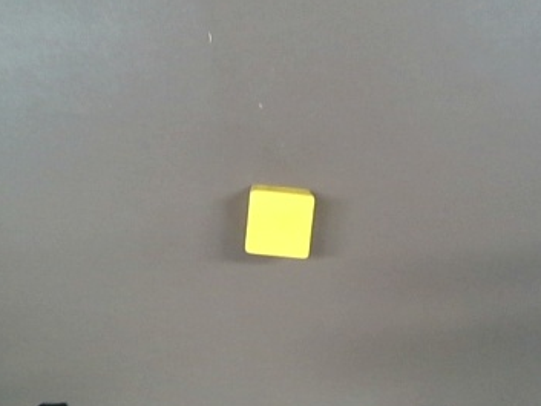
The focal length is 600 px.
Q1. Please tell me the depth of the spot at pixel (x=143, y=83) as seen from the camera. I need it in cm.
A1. around 48.8 centimetres

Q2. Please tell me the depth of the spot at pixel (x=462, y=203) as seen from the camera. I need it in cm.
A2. around 50.2 centimetres

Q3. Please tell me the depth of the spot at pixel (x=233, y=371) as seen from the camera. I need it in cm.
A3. around 52.1 centimetres

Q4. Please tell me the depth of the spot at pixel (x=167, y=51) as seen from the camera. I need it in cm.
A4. around 48.5 centimetres

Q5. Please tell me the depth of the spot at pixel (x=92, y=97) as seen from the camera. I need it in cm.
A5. around 49.0 centimetres

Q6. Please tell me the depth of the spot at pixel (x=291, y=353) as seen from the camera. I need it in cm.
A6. around 51.9 centimetres

